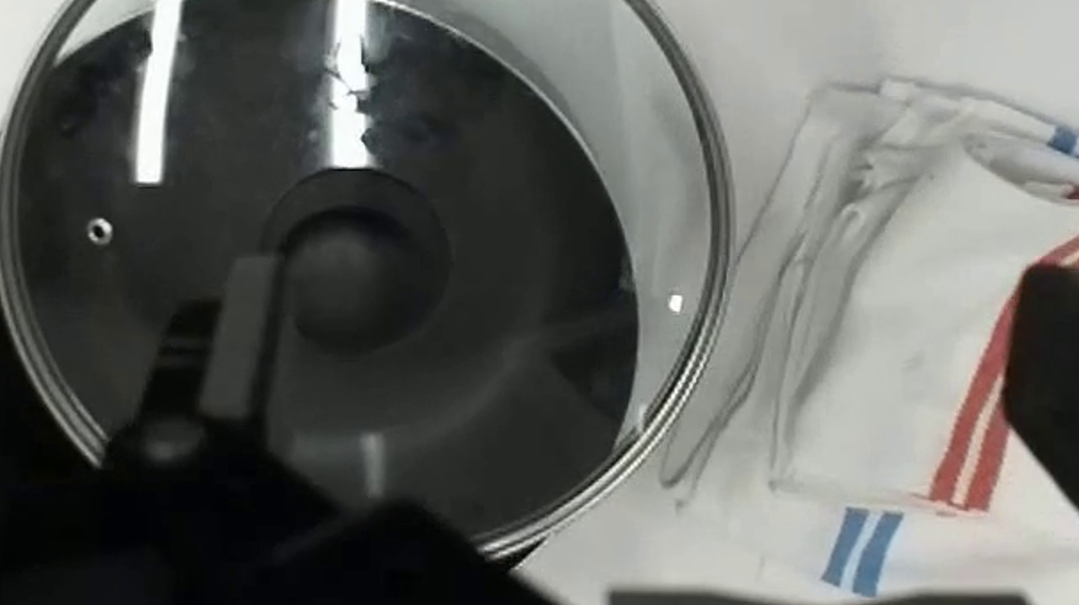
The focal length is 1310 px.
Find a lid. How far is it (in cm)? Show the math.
Pixel: (364, 82)
Endpoints: (14, 105), (724, 273)
Size in the image = √((724 − 14)² + (273 − 105)²) = 730 px
True size ≈ 24.6 cm
Distance = focal length × true size / size in the image = 1310 × 24.6 / 730 = 44.1 cm
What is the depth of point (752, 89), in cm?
53.3
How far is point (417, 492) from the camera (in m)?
0.439
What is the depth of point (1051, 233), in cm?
47.8
